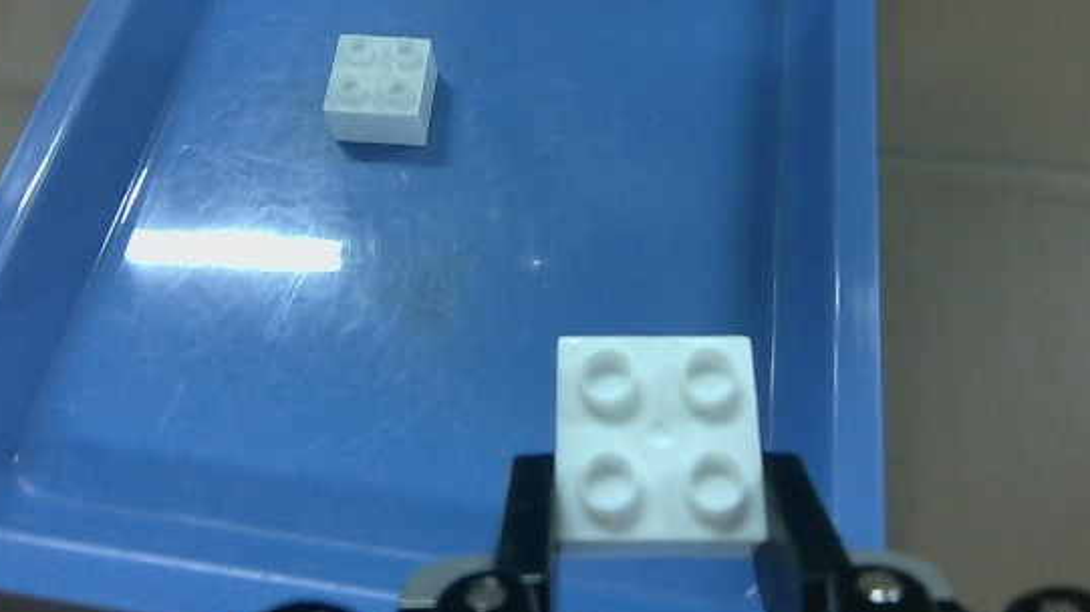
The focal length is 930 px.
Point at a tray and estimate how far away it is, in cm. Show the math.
Pixel: (248, 347)
Opposite edges: (3, 177), (875, 177)
Apparent size = 875 - 3 = 872 px
True size ~ 26.7 cm
Depth = focal length * true size / apparent size = 930 * 26.7 / 872 = 28.5 cm
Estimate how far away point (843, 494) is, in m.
0.239
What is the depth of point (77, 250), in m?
0.295
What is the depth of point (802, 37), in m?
0.339
